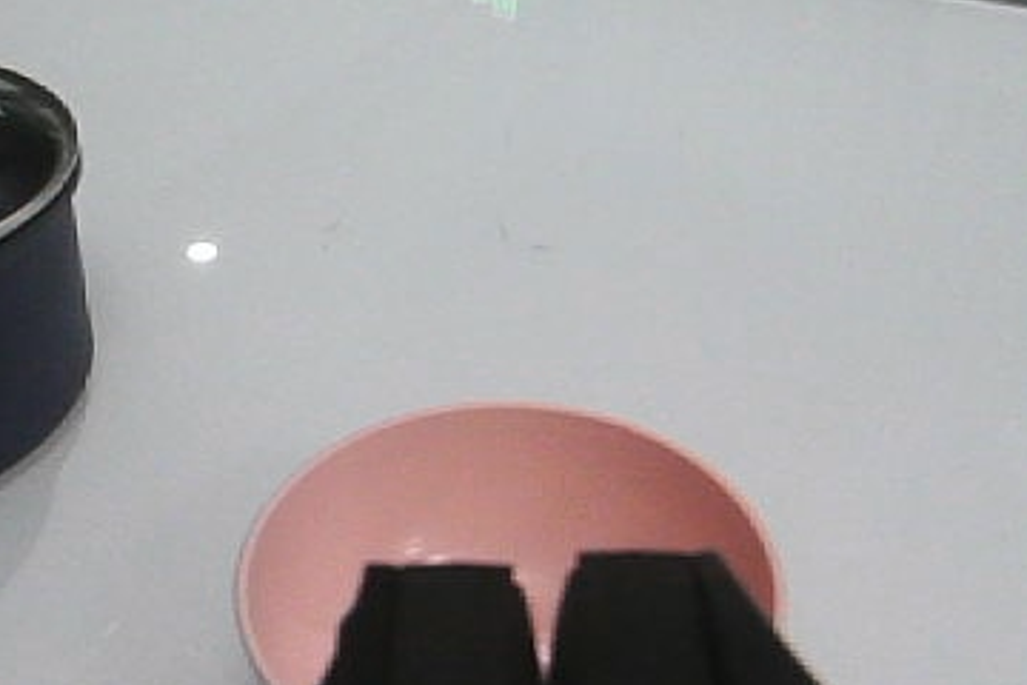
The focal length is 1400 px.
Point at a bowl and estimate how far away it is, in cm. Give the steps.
Pixel: (506, 518)
Opposite edges: (237, 592), (728, 485)
Size in the image = sqrt((728 - 237)^2 + (592 - 485)^2) = 503 px
True size: about 13.6 cm
Distance from the camera = focal length * true size / size in the image = 1400 * 13.6 / 503 = 37.9 cm
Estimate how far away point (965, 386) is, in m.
0.518
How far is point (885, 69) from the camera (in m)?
0.767
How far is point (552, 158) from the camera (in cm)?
66.7
